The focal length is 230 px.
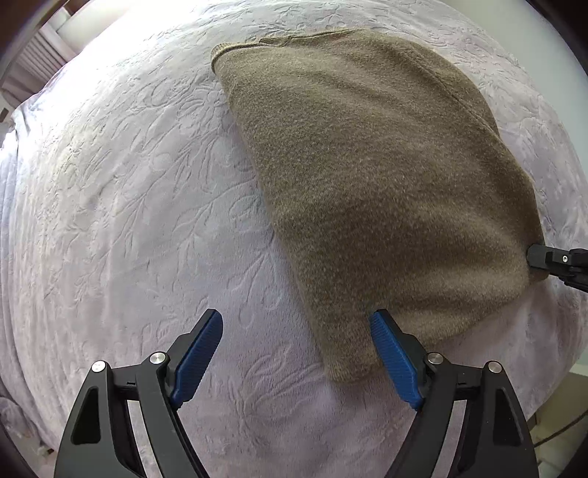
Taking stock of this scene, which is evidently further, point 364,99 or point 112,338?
point 112,338

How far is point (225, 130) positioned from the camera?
21.0cm

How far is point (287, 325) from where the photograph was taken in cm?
18.5

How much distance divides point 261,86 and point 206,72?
0.190 meters

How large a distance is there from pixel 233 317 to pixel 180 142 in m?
0.202

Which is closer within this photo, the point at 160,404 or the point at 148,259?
the point at 160,404

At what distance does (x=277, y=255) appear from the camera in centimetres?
19.4

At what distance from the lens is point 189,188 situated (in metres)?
0.208

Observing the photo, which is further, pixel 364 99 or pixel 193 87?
pixel 193 87

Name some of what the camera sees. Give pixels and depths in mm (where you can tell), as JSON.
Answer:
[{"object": "brown fuzzy knit garment", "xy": [371, 177]}, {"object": "lavender embossed blanket", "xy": [121, 206], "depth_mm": 217}]

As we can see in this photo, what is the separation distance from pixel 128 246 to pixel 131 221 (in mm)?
30

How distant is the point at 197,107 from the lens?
22.9 centimetres

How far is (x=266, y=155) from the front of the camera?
153 mm

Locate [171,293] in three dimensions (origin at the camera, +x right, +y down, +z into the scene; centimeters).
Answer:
(-12.0, 4.1, 19.7)

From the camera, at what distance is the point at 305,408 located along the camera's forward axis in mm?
169

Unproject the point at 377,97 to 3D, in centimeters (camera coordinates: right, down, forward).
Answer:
(6.6, -12.2, 14.1)

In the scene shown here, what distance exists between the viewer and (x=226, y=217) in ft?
0.666

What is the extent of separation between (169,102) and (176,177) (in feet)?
0.483
